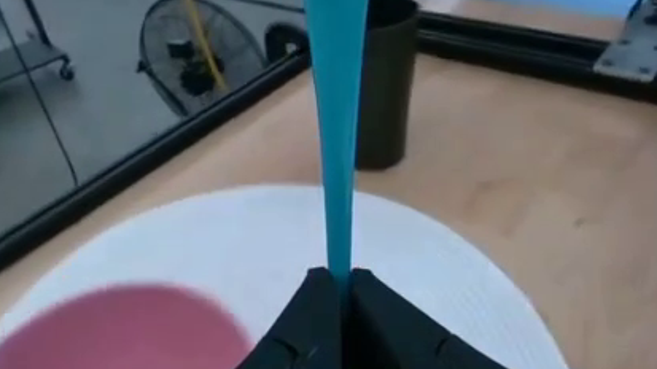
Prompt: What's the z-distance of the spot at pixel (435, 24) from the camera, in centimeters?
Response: Roughly 64.5 cm.

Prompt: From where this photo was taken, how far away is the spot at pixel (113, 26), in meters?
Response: Roughly 3.436 m.

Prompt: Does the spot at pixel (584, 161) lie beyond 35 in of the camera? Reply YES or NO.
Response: NO.

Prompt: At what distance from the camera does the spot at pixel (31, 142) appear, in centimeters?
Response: Roughly 244.1 cm.

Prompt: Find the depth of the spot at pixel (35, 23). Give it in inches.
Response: Roughly 126.2 in.

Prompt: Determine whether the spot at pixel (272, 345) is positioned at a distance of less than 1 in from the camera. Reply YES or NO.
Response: NO.

